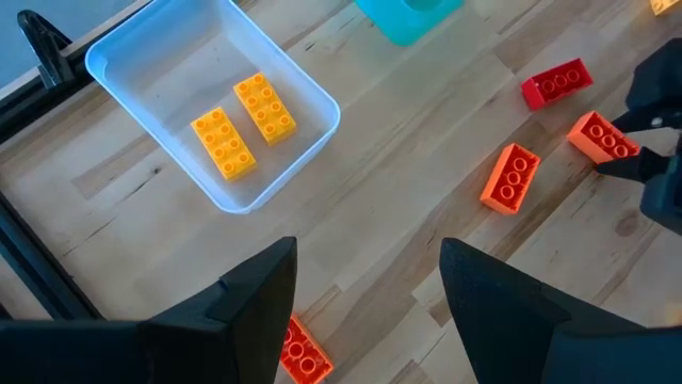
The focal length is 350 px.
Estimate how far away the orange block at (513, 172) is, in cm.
36.0
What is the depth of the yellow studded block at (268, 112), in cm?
34.0
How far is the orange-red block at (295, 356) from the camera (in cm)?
28.9
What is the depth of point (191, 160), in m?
0.333
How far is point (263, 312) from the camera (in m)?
0.072
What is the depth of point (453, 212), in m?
0.349
